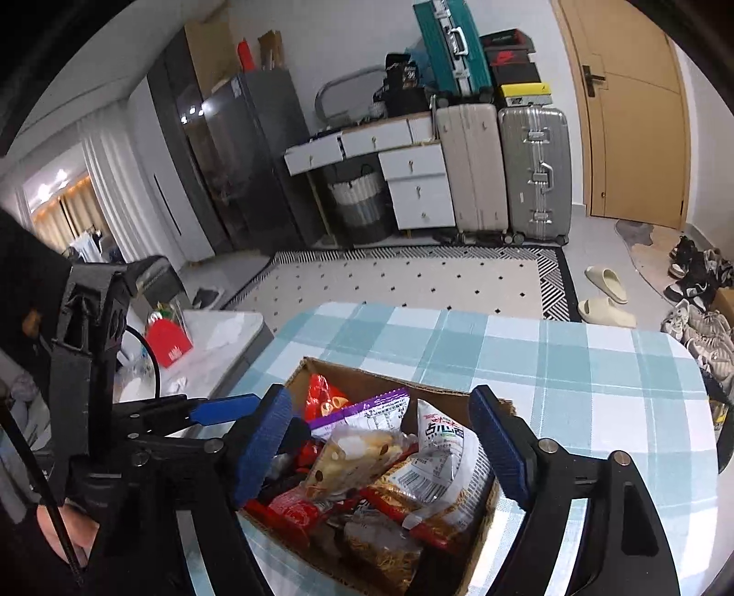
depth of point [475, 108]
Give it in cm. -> 120 centimeters
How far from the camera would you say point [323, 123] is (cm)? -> 205 centimeters
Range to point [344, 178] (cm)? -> 197 centimeters
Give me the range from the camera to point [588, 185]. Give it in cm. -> 154 centimeters
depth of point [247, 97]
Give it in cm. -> 146 centimeters
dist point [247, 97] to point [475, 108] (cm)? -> 163 centimeters
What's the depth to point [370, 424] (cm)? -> 21 centimeters
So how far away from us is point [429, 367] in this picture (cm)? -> 37 centimeters
